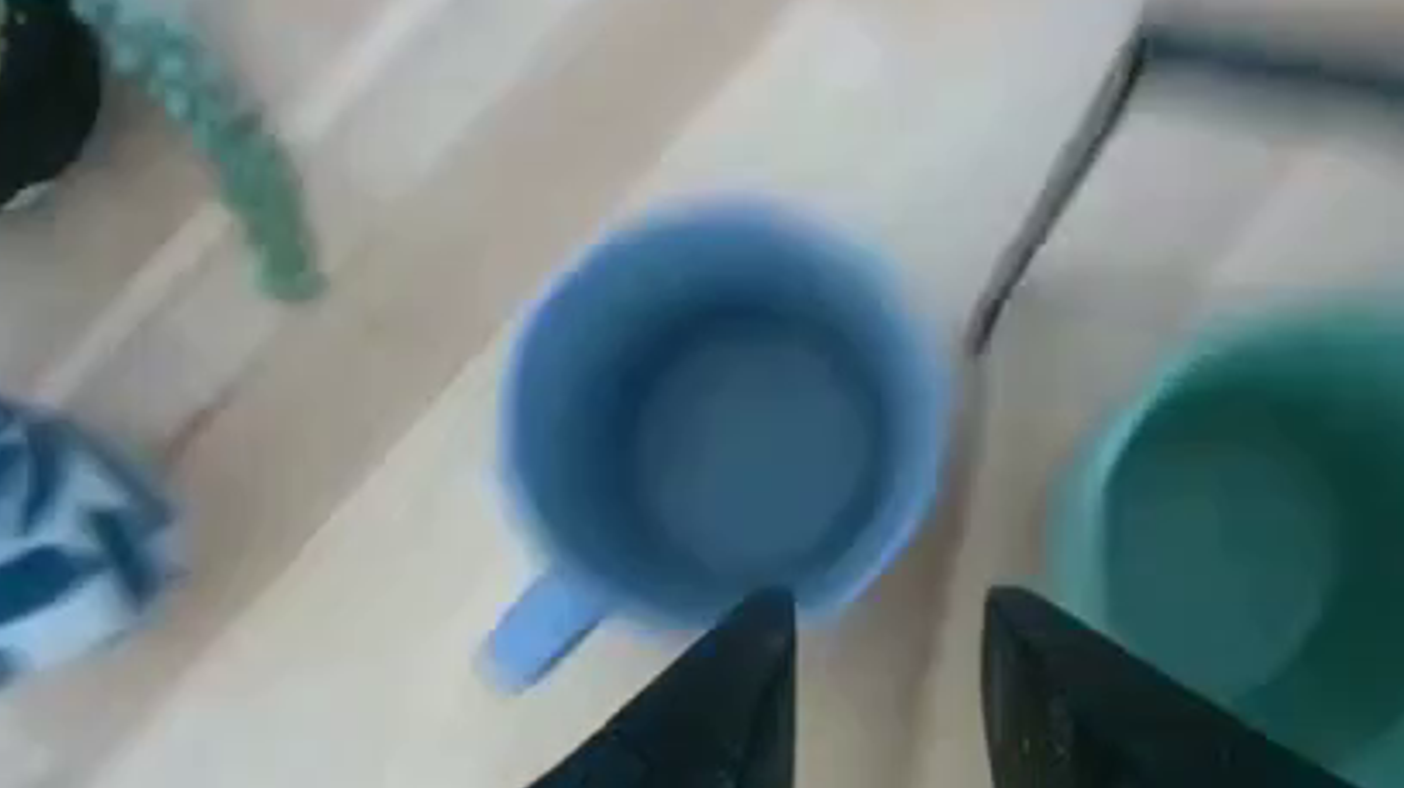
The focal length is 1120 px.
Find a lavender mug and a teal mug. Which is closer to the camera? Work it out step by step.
Lavender mug: pixel (717, 442), depth ≈ 32.2 cm
Teal mug: pixel (1360, 579), depth ≈ 26.7 cm
Comparison: 26.7 < 32.2
Answer: teal mug
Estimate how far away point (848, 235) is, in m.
0.34
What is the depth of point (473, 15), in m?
0.35
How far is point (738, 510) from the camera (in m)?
0.32
